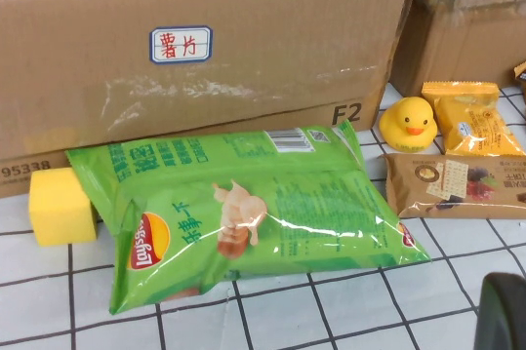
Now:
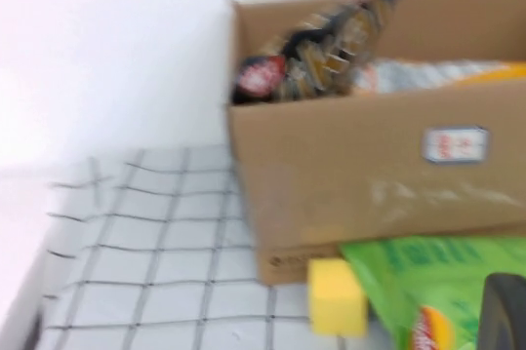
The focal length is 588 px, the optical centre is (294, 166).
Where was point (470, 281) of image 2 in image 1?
[194, 182]
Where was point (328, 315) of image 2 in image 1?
[53, 226]
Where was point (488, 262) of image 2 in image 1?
[214, 161]
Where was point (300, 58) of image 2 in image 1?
out of view
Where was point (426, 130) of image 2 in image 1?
[148, 29]
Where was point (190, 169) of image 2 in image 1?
out of view
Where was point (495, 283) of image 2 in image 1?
on the gripper
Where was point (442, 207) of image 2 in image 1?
[173, 107]
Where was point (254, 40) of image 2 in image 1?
out of view
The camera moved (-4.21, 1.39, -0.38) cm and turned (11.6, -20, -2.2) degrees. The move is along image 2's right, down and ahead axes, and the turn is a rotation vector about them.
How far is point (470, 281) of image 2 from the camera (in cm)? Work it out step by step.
Match in image 1: (194, 182)
Lens distortion: small
With the camera's turn undone = (194, 182) rotated by (-11.6, 20, 2.2) degrees = (399, 305)
Parallax in x = 399 - 470 = -71 px
Pixels from centre = 399 - 294 = 105 px
Depth = (focal length * move right - pixels from centre * move ahead) / parallax = (588 * (-4.21) - 105 * (-0.38)) / (-71) = (-2475.48 - (-39.9)) / (-71) = -2435.58 / (-71) = 34.3 cm
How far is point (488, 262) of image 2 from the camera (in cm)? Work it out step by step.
Match in image 1: (214, 161)
Lens distortion: small
With the camera's turn undone = (214, 161) rotated by (-11.6, 20, 2.2) degrees = (421, 284)
Parallax in x = 421 - 488 = -67 px
Pixels from centre = 421 - 294 = 127 px
Depth = (focal length * move right - pixels from centre * move ahead) / parallax = (588 * (-4.21) - 127 * (-0.38)) / (-67) = (-2475.48 - (-48.26)) / (-67) = -2427.22 / (-67) = 36.2 cm
